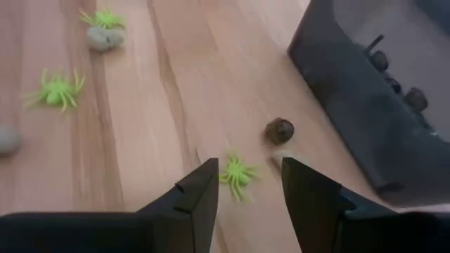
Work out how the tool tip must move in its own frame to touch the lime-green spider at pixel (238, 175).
3 mm left, then 25 mm down, then 31 mm forward
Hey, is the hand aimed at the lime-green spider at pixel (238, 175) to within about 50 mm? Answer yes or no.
yes
